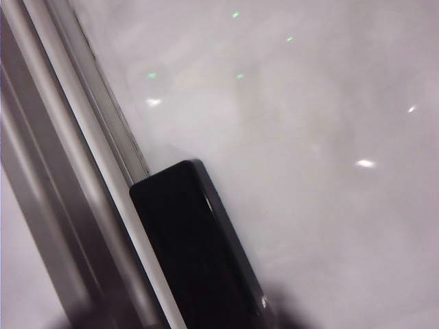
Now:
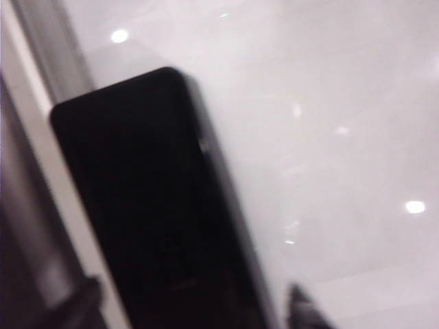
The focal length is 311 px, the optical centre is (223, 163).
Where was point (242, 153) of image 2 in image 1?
[234, 199]
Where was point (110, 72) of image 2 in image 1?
[157, 162]
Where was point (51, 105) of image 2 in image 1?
[127, 185]
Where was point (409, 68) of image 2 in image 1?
[321, 140]
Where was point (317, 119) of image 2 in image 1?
[274, 175]
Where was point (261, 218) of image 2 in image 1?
[251, 238]
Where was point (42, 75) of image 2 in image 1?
[121, 169]
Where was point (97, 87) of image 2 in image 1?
[151, 173]
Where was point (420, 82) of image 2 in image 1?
[329, 147]
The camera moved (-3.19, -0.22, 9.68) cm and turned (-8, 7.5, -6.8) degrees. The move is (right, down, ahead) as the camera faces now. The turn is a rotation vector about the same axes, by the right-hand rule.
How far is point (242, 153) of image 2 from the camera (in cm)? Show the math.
Match in image 1: (234, 199)
Lens distortion: small
With the camera's turn undone = (234, 199) rotated by (8, -7.5, 6.8) degrees = (192, 154)
Parallax in x = 192 - 242 = -50 px
Pixels from centre = 192 - 223 = -31 px
Depth = (focal length × move right - pixels from centre × move ahead) / parallax = (311 × (-3.19) - (-31) × 9.68) / (-50) = (-992.09 - (-300.08)) / (-50) = -692.01 / (-50) = 13.8 cm
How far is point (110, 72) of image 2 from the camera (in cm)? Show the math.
Match in image 1: (157, 162)
Lens distortion: small
With the camera's turn undone = (157, 162) rotated by (8, -7.5, 6.8) degrees = (115, 107)
Parallax in y = 107 - 72 = 35 px
Pixels from centre = 107 - 163 = -56 px
Depth = (focal length × move down - pixels from centre × move ahead) / parallax = (311 × (-0.22) - (-56) × 9.68) / 35 = (-68.42 - (-542.08)) / 35 = 473.66 / 35 = 13.5 cm
